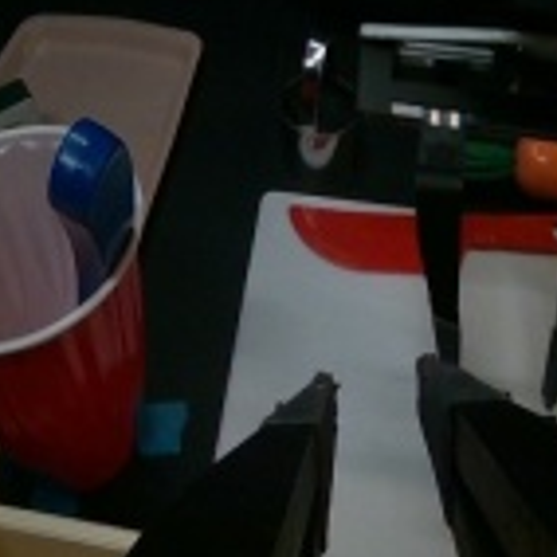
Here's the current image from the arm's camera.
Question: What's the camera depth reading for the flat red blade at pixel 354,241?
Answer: 37.2 cm

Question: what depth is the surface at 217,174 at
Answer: 41.3 cm

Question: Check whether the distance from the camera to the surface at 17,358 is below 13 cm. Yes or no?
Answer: no

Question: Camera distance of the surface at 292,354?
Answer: 33.1 cm

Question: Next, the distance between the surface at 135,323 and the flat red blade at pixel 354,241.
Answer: 15.5 cm

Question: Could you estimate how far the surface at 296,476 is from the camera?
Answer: 9.4 cm

